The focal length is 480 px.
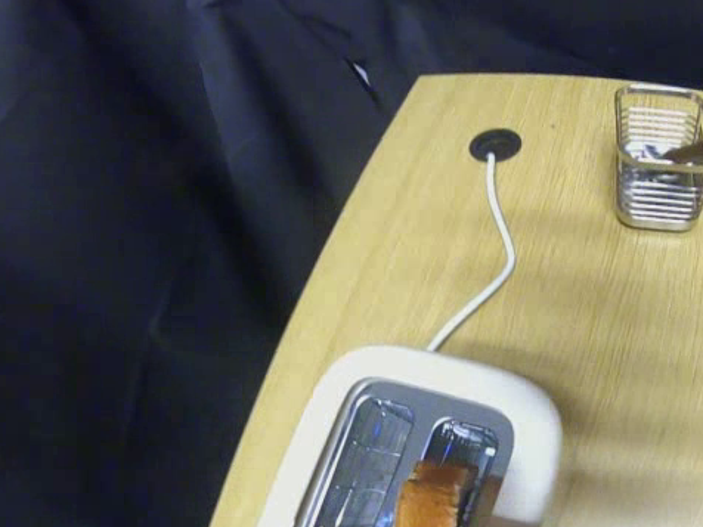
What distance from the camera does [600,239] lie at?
1.290 ft

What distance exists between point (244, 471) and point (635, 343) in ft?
1.280

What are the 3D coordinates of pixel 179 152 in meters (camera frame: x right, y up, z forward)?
(-0.290, 0.223, 0.768)

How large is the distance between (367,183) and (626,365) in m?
0.373

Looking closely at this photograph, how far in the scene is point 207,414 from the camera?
79.6 cm

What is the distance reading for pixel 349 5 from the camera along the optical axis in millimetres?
738

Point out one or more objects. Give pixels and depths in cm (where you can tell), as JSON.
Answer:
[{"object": "wire basket", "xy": [652, 166]}, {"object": "toaster", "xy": [398, 467], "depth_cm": 20.6}]

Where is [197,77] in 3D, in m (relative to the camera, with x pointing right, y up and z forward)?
(-0.266, 0.371, 0.741)

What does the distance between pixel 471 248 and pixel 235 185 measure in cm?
55.7

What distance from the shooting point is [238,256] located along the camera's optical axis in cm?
88.9

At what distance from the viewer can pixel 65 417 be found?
1.906ft

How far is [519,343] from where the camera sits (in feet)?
1.235

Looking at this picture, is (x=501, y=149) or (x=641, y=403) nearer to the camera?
(x=641, y=403)

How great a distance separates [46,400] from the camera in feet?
1.844

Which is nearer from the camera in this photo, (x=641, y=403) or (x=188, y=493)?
(x=641, y=403)

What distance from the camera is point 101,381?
25.32 inches

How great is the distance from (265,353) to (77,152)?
1.817 feet
